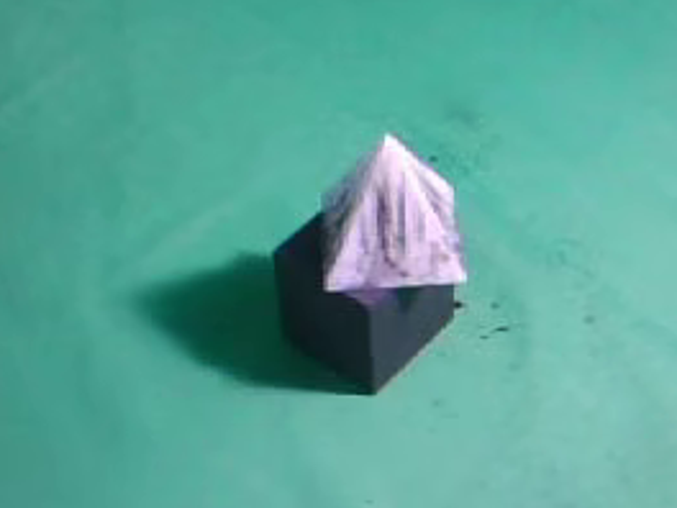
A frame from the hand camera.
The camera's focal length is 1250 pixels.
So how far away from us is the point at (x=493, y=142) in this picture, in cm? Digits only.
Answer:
70.1
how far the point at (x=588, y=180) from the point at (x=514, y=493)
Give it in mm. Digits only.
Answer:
204
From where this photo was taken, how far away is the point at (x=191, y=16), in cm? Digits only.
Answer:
81.1
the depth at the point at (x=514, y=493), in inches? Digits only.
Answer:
21.1
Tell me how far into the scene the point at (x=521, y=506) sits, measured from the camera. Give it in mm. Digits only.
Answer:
532
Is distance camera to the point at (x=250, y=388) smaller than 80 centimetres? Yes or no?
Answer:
yes
